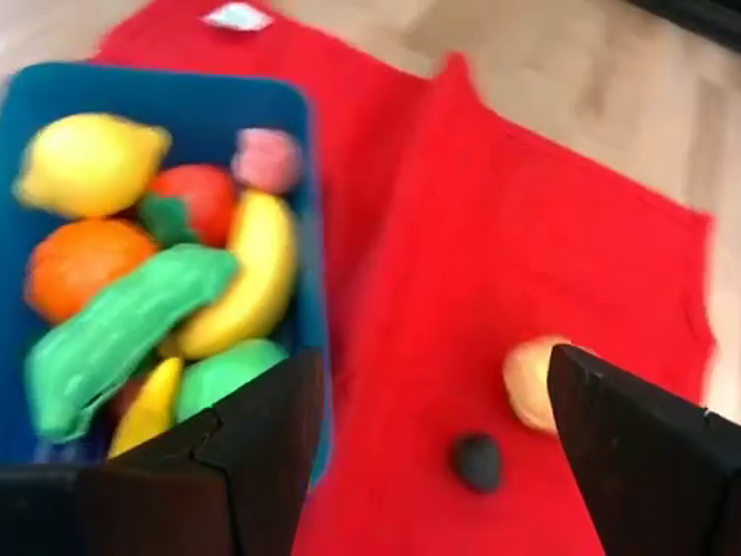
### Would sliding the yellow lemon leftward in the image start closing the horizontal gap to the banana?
no

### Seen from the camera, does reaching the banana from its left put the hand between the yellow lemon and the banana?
yes

